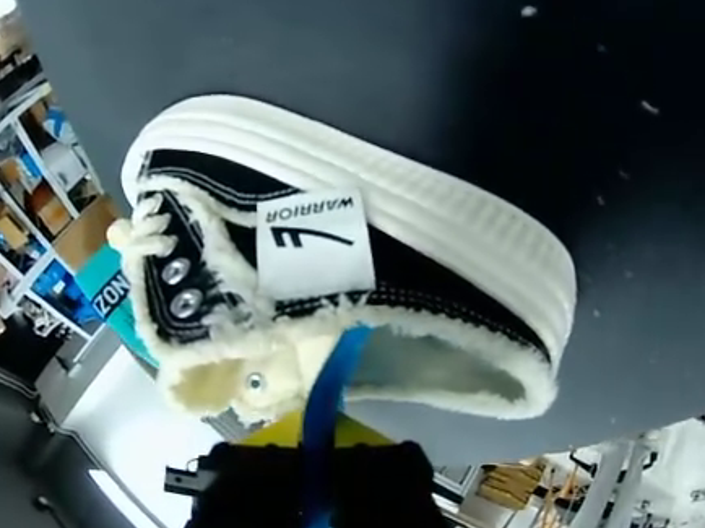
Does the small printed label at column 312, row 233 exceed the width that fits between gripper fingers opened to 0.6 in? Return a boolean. True
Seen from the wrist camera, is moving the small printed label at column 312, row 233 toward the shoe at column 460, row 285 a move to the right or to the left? right
